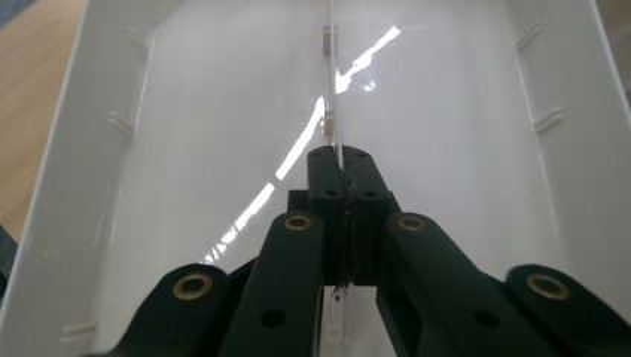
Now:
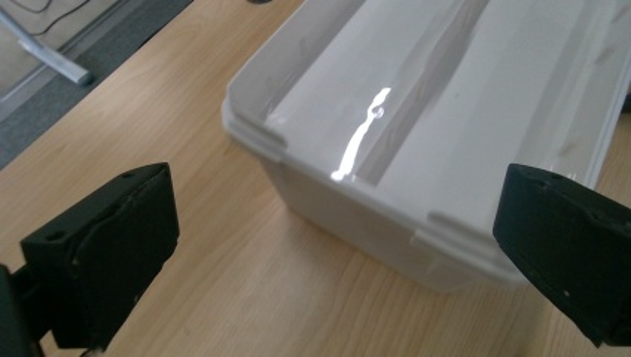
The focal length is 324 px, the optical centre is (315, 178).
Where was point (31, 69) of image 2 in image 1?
out of view
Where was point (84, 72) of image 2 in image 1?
out of view
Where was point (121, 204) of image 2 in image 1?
on the gripper
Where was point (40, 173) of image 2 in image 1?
out of view
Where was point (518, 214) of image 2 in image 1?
on the gripper
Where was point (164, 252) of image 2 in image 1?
on the gripper
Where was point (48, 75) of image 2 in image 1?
out of view
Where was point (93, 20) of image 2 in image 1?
out of view
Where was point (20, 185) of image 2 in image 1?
out of view
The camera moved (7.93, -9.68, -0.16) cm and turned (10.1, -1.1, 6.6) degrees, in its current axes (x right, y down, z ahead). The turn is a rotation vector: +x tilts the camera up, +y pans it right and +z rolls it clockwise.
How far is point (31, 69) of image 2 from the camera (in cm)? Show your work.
Match in image 1: out of view, so can't triangulate
Estimated depth ≈ 137.7 cm
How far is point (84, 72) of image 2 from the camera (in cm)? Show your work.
Match in image 1: out of view, so can't triangulate
Estimated depth ≈ 129.5 cm
